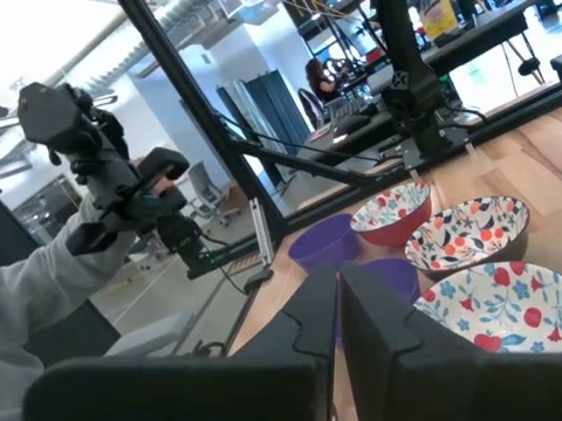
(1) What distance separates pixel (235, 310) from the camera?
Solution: About 64.7 centimetres from the camera.
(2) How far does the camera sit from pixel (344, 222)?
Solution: Approximately 62.0 centimetres.
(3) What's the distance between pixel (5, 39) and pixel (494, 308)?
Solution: About 445.5 centimetres, straight-line.
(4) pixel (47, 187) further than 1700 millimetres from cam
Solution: Yes.
